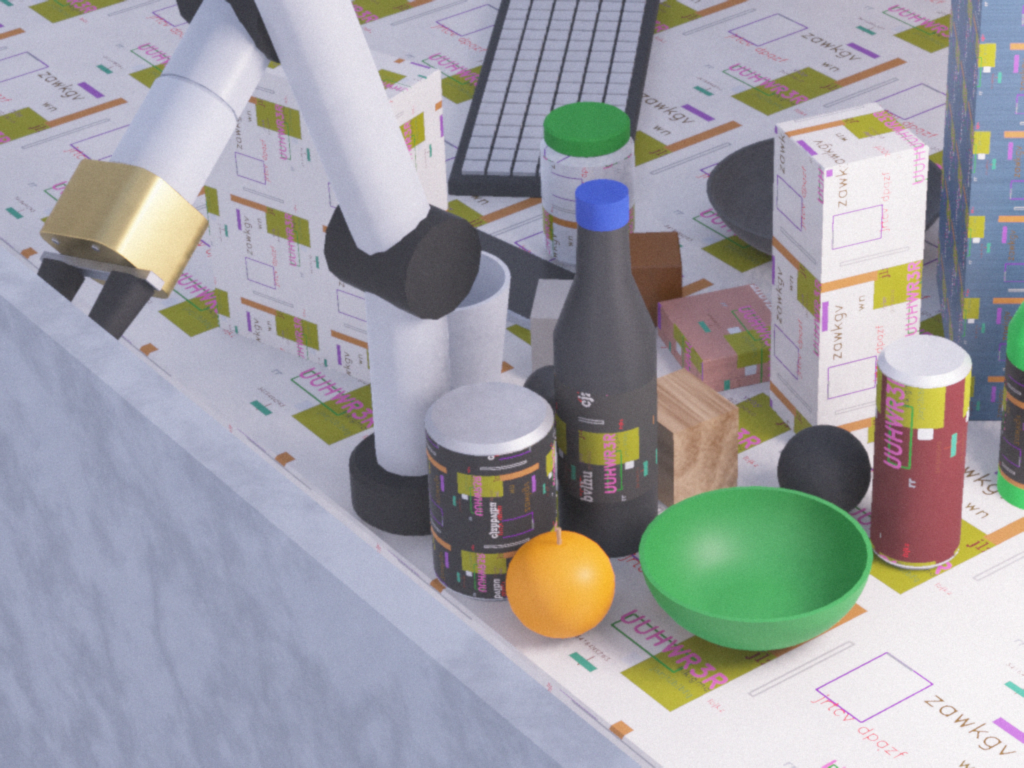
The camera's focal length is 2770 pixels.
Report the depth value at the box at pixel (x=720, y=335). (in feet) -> Approx. 5.9 feet
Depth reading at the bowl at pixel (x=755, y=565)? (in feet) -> Approx. 5.3 feet
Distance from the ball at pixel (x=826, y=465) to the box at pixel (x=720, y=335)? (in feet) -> Approx. 0.6 feet
